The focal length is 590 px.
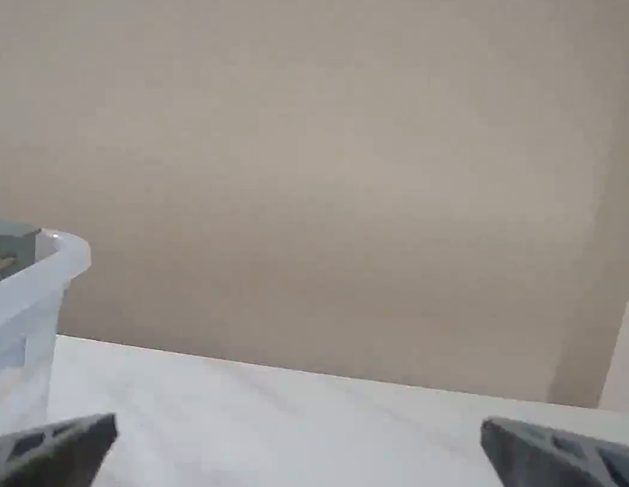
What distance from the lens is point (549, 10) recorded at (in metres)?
0.96

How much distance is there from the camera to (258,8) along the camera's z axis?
935 mm

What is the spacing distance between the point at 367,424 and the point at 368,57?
1.961 ft

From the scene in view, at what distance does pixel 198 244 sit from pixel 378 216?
1.050ft

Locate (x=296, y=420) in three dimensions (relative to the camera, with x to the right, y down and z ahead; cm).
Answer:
(-2.1, 20.5, 66.2)

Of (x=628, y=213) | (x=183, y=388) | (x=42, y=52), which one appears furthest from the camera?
(x=628, y=213)

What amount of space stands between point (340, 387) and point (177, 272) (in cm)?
40.1

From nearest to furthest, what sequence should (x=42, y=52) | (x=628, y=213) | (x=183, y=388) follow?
(x=183, y=388)
(x=42, y=52)
(x=628, y=213)

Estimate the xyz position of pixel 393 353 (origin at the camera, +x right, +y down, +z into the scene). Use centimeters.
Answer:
(14.7, 20.5, 107.5)

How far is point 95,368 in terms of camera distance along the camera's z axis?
0.71m

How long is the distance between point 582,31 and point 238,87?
59.6 cm

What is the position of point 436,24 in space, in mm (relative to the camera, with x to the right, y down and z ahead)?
(203, -365, 956)

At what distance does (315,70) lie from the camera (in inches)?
37.88

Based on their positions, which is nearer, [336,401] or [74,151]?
[336,401]

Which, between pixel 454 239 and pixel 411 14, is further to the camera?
pixel 454 239

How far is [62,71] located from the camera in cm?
93.8

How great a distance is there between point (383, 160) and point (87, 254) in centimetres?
71.0

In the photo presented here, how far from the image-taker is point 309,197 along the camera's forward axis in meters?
1.00

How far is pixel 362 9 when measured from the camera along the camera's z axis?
945 mm

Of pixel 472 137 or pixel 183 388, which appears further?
pixel 472 137

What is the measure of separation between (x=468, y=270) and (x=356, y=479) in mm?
576

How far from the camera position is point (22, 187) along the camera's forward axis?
0.97 meters

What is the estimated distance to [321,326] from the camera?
3.465ft
